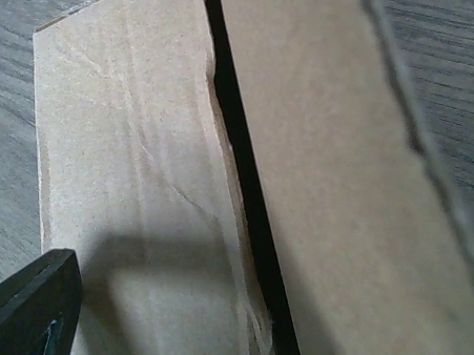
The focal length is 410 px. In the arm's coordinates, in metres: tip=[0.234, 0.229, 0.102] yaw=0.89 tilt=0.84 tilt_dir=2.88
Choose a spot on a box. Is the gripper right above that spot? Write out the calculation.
Box: pixel (159, 193)
Going straight down, the gripper lands at: (214, 273)
Offset right in the image ≈ -0.008 m
Offset up in the image ≈ 0.018 m
Image right, in the arm's axes = (cos(yaw), sin(yaw)) = (cos(0.89), sin(0.89)) = (0.629, 0.777)
Image up, in the arm's axes = (-sin(yaw), cos(yaw)) = (-0.777, 0.629)
Move = offset right × image right + offset up × image up = -0.008 × (0.629, 0.777) + 0.018 × (-0.777, 0.629) = (-0.019, 0.005) m
New position = tip + move = (0.234, 0.229) + (-0.019, 0.005) = (0.215, 0.234) m
Distance to move = √((-0.019)² + 0.005²) = 0.01965 m
Lined up (within 0.02 m)? 0.01965 < 0.02, so yes
